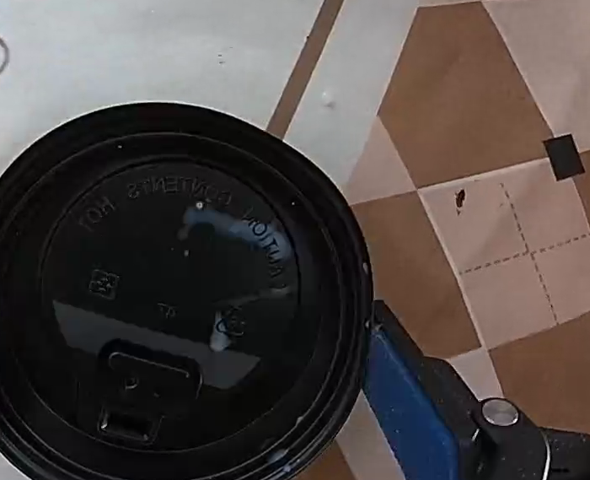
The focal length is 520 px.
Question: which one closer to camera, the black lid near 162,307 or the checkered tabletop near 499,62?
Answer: The black lid

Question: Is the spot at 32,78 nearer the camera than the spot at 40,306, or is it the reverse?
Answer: The spot at 40,306

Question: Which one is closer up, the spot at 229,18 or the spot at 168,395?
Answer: The spot at 168,395

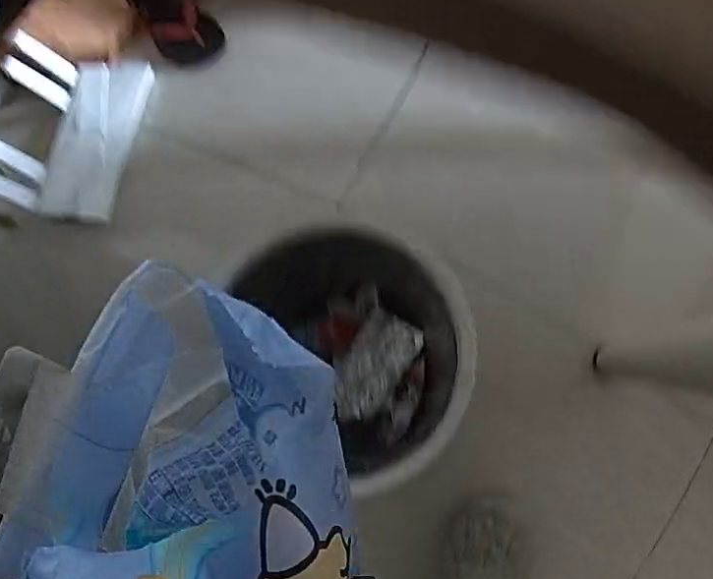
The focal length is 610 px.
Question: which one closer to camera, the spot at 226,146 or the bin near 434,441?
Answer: The bin near 434,441

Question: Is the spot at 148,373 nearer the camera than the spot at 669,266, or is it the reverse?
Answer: The spot at 148,373

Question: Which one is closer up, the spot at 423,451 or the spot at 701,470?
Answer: The spot at 423,451

